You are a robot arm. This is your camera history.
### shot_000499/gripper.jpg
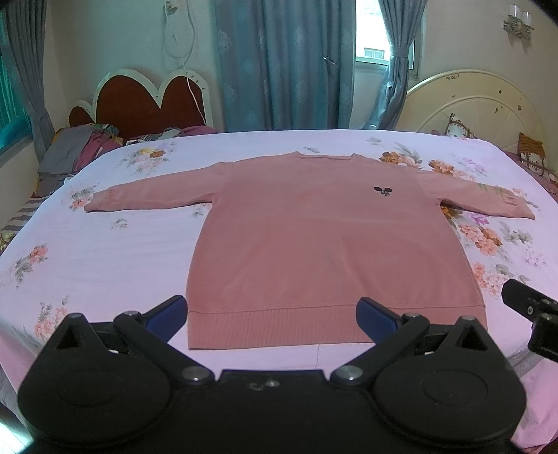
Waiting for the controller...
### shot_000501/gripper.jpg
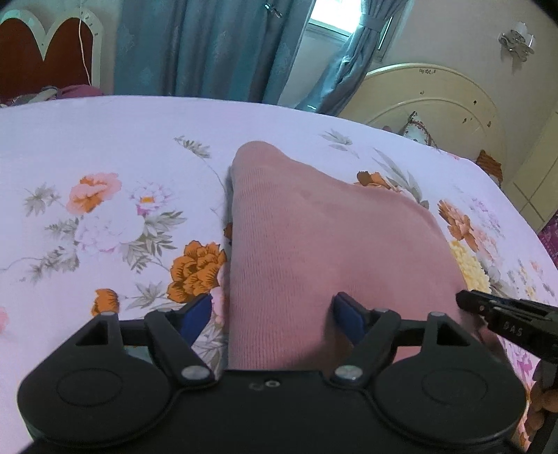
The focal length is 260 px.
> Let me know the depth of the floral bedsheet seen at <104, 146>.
Roughly 25.4 cm.
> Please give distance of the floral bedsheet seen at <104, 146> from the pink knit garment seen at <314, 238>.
Somewhere around 26.7 cm.
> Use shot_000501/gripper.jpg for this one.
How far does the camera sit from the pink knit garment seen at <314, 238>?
It's roughly 18.6 cm from the lens.
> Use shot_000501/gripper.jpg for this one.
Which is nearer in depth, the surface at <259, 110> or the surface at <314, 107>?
The surface at <259, 110>, I think.
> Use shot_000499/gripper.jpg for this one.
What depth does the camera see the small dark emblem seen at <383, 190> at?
Around 57.5 cm.
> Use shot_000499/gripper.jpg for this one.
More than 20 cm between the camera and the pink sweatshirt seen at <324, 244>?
yes
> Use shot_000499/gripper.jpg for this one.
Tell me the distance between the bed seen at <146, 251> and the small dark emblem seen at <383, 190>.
53.3 cm
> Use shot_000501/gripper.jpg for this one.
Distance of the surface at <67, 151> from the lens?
I'd estimate 23.3 cm.
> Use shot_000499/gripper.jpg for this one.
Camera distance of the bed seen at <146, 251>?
Estimated at 45.5 cm.
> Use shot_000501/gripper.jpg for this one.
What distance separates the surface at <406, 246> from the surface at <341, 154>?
Close to 19.7 cm.
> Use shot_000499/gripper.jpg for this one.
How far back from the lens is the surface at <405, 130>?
It's about 156.3 cm away.
